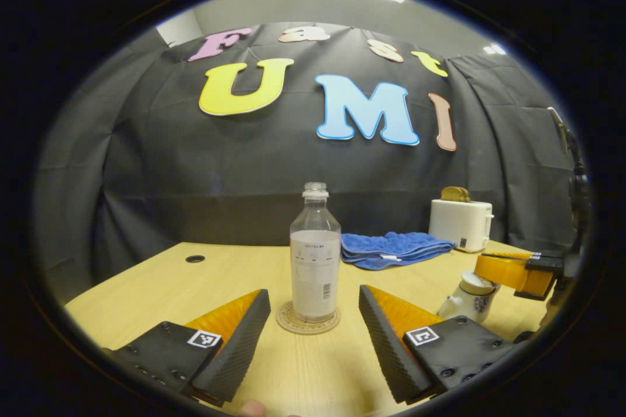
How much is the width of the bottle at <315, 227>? roughly 5.7cm
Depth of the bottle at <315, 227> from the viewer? roughly 20.5cm
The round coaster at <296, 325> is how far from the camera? roughly 21.3cm
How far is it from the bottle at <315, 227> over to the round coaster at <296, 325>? roughly 16.2cm
